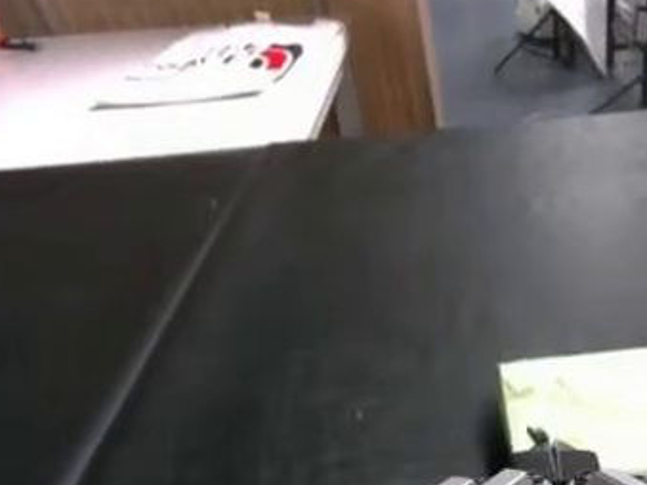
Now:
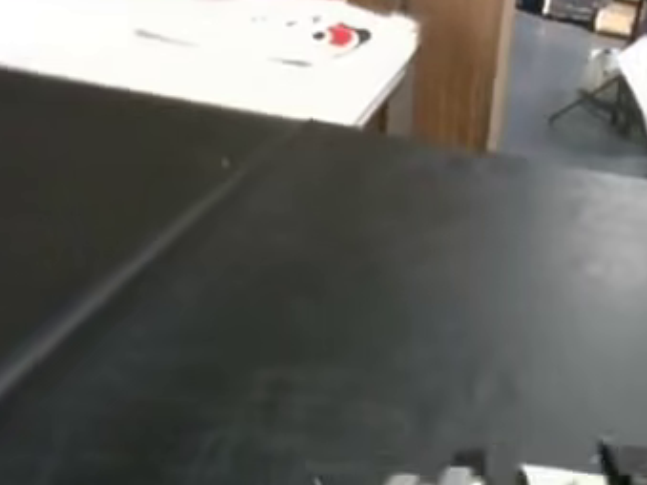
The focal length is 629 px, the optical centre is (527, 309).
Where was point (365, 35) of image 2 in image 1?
[297, 50]
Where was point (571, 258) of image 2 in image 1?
[519, 203]
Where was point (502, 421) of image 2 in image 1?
[486, 341]
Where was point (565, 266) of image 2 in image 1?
[515, 211]
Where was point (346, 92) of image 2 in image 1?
[294, 109]
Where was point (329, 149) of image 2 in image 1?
[294, 167]
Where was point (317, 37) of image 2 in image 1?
[255, 65]
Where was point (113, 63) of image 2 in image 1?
[86, 142]
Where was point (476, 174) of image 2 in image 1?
[424, 153]
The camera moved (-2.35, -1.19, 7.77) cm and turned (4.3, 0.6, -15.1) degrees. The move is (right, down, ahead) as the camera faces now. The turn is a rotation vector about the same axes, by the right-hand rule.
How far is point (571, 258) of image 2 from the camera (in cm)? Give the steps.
Same point in image 1: (519, 203)
Lens distortion: small
Without the rotation = (519, 203) rotated by (-4.3, -0.6, 15.1) degrees = (534, 251)
Disparity in x = 534 - 571 = -37 px
Pixels from centre = 534 - 527 = 7 px
Depth = (focal length · move right - pixels from centre · move ahead) / disparity = (629 · (-2.35) - 7 · 7.77) / (-37) = (-1478.15 - 54.39) / (-37) = -1532.54 / (-37) = 41.4 cm
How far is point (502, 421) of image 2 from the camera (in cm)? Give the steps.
Same point in image 1: (486, 341)
Lens distortion: small
Without the rotation = (486, 341) rotated by (-4.3, -0.6, 15.1) degrees = (466, 375)
Disparity in y = 375 - 421 = -46 px
Pixels from centre = 375 - 309 = 66 px
Depth = (focal length · move down - pixels from centre · move ahead) / disparity = (629 · (-1.19) - 66 · 7.77) / (-46) = (-748.51 - 512.82) / (-46) = -1261.33 / (-46) = 27.4 cm
